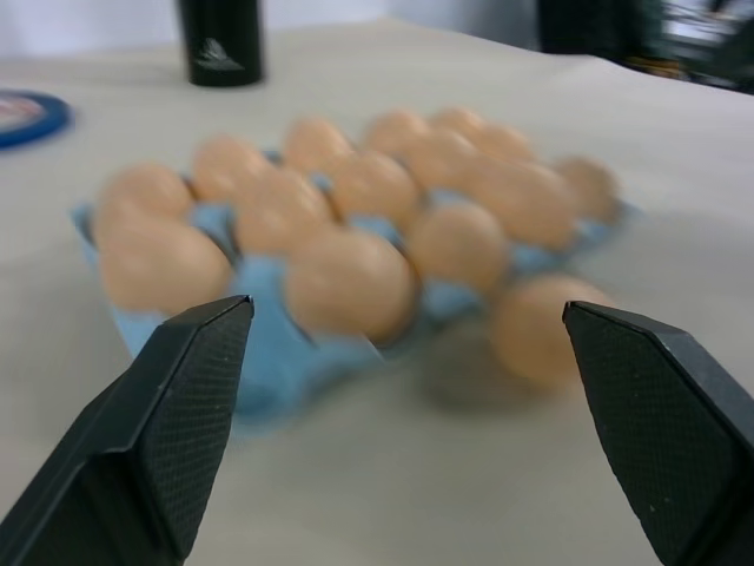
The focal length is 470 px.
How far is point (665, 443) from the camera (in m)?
0.07
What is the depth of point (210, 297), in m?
0.16
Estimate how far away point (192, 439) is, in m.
0.07
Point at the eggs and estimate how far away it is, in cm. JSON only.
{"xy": [355, 283], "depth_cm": 15.0}
